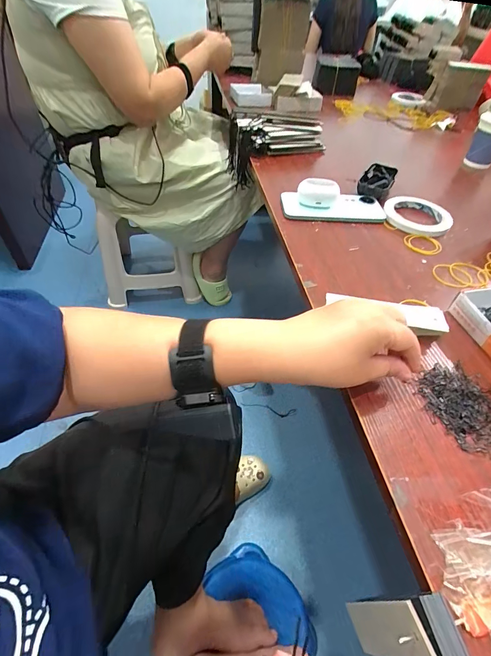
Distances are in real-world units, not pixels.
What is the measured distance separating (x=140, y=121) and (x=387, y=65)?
1.003 m

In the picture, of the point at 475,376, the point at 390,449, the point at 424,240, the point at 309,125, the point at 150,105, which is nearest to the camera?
the point at 390,449

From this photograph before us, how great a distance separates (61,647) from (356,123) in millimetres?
1112

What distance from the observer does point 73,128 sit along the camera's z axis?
34.21 inches

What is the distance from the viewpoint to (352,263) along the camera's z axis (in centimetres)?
44.2

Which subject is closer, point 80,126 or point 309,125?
point 309,125

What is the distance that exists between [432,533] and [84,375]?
0.934ft

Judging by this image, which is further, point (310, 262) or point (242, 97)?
point (242, 97)

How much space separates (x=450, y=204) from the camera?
0.769 m

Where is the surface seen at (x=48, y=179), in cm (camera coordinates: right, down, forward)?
(-65.5, -49.2, 108.1)

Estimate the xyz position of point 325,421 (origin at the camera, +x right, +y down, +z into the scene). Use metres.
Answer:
(0.247, 0.287, 1.004)

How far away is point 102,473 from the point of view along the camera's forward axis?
1.169 ft

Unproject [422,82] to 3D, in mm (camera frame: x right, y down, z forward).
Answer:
(660, -914, 1217)

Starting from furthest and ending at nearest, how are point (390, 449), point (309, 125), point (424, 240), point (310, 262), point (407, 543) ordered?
point (309, 125) → point (424, 240) → point (310, 262) → point (390, 449) → point (407, 543)

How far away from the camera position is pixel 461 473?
0.842ft

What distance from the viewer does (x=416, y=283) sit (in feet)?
1.388

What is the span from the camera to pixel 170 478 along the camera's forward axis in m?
0.386

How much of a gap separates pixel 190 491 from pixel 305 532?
1.927 ft

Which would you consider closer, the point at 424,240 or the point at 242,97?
the point at 424,240

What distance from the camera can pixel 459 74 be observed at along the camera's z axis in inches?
38.54

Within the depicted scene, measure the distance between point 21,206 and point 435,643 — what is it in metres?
1.579

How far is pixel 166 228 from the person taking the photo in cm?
105.5

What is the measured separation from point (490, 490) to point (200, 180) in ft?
3.103
